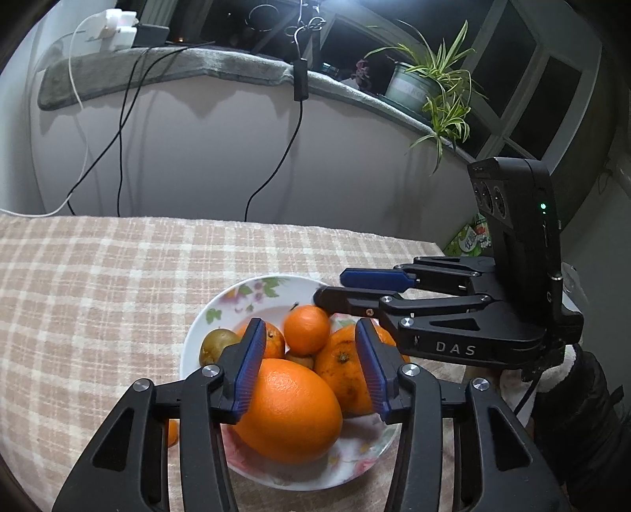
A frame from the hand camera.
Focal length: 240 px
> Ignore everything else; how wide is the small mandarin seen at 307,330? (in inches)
1.4 in
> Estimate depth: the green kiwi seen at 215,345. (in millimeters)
137 mm
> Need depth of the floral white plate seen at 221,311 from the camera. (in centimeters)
17.6 cm
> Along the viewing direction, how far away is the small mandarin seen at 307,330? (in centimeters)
16.2 cm
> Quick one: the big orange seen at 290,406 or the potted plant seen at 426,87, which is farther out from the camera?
the potted plant
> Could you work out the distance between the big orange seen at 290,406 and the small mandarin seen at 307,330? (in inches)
2.3 in
